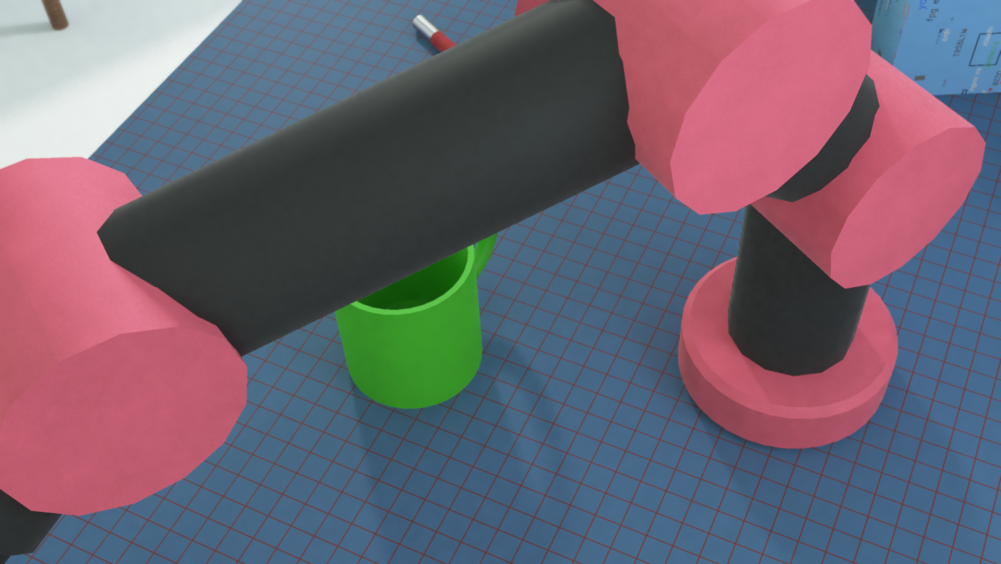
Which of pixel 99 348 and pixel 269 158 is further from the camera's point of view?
pixel 269 158

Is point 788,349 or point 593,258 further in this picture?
point 593,258

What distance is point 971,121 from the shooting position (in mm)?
753

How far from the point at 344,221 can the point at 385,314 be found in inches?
7.62

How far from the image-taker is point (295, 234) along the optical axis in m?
0.375

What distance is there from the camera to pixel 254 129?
77.4 cm

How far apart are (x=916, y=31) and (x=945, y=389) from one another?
237mm

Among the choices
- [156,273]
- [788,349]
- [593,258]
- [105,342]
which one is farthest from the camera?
[593,258]

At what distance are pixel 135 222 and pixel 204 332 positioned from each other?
1.75 inches

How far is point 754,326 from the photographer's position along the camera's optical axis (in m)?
0.577

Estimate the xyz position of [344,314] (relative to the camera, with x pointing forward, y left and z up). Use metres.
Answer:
(0.585, 0.077, -0.016)

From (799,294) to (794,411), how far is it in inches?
2.64

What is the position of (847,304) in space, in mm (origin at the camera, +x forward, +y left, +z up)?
(553, -162, -11)

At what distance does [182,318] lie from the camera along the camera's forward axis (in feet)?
1.210

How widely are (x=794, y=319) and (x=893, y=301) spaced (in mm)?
132

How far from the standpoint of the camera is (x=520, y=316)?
2.181 ft

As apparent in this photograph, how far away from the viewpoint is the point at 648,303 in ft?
2.190

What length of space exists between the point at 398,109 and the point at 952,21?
47.3cm

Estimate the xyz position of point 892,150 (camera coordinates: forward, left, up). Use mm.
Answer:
(457, -152, 51)

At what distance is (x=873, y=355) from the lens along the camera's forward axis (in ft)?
1.954

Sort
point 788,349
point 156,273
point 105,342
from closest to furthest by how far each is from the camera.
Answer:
point 105,342
point 156,273
point 788,349

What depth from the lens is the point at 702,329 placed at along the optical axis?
61.0 centimetres
